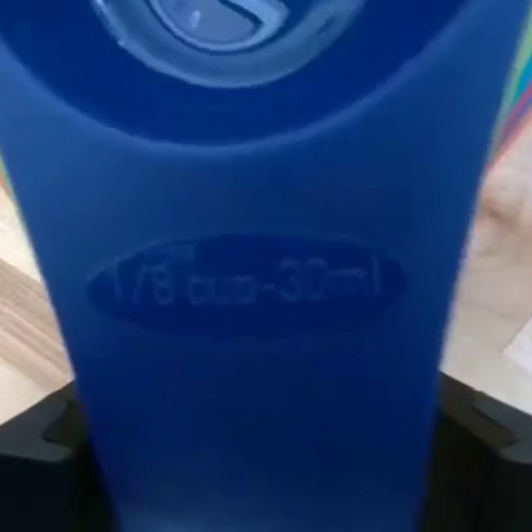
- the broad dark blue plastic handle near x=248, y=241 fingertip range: 62 millimetres
